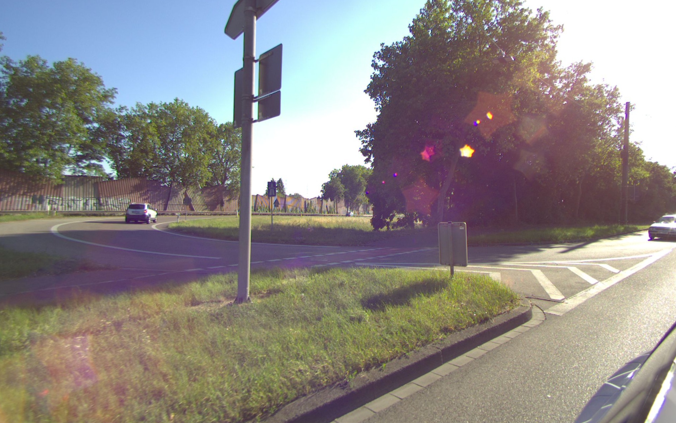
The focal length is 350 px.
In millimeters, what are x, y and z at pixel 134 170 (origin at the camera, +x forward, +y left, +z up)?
(48596, 28377, 5484)

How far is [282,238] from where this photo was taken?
710 inches

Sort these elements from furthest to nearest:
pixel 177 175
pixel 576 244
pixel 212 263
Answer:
pixel 177 175, pixel 576 244, pixel 212 263

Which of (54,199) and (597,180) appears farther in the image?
(597,180)

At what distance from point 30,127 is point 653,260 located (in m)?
48.2

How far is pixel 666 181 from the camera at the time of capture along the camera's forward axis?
5690cm

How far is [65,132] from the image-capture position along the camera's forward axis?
1500 inches

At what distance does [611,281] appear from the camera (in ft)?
24.7

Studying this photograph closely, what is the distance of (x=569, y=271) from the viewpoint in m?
8.76

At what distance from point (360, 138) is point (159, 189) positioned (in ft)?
121

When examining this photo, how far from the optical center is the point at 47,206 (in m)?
37.5

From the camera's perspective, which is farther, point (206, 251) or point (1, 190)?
point (1, 190)

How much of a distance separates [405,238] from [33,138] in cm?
3933

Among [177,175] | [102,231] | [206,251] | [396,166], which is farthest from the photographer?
[177,175]

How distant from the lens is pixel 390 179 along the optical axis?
23.9 m

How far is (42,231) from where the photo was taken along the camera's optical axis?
1745 cm

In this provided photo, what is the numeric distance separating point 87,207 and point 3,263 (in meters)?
40.1

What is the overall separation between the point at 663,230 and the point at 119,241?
28.9m

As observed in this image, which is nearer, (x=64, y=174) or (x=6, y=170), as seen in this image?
(x=6, y=170)

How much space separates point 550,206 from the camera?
3519 cm

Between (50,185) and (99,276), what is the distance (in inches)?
1573

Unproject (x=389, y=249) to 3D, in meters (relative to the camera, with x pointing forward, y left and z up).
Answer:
(14.42, -2.11, -1.50)

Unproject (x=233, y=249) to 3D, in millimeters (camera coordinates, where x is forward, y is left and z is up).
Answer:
(13422, 4009, -1411)
